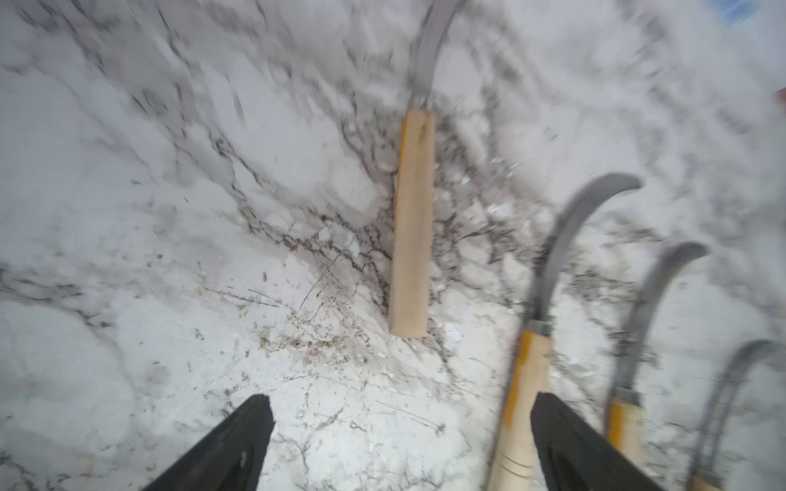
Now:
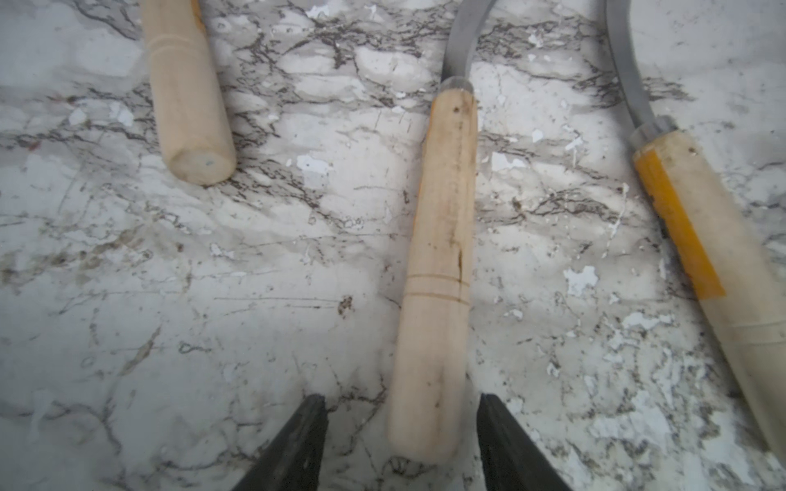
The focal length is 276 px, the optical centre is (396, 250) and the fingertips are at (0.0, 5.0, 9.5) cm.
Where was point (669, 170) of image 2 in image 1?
[623, 424]
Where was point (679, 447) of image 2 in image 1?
out of view
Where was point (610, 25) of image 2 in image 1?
[649, 299]
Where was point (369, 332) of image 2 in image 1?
[447, 449]
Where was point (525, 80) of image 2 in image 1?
[585, 319]
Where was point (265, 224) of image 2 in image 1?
[415, 362]
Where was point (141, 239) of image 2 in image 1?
[344, 346]
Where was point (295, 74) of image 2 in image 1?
[464, 258]
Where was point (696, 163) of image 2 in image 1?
[636, 431]
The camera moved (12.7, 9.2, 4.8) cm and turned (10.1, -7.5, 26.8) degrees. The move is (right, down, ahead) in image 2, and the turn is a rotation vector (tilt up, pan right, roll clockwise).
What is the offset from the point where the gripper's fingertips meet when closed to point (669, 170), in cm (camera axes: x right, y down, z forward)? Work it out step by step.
Same point in image 1: (623, 424)
Lens distortion: small, but non-square pixels can throw off triangulation
Depth by eye ≈ 11.9 cm
Right of the camera ≈ 11.7 cm
Down from the camera ≈ -3.2 cm
From the fingertips = (right, down, depth) − fingertips = (11.7, -3.2, 11.9) − (0.0, 5.0, 9.5) = (11.7, -8.2, 2.4) cm
Would closing now pinch that exact spot? no
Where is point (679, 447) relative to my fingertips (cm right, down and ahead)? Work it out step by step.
Same point in image 1: out of view, so can't triangulate
Depth by eye ≈ 10.5 cm
Right of the camera ≈ 10.8 cm
Down from the camera ≈ 7.0 cm
From the fingertips = (right, down, depth) − fingertips = (10.8, 7.0, 10.5) − (0.0, 5.0, 9.5) = (10.8, 2.0, 1.0) cm
Would closing now pinch that exact spot? no
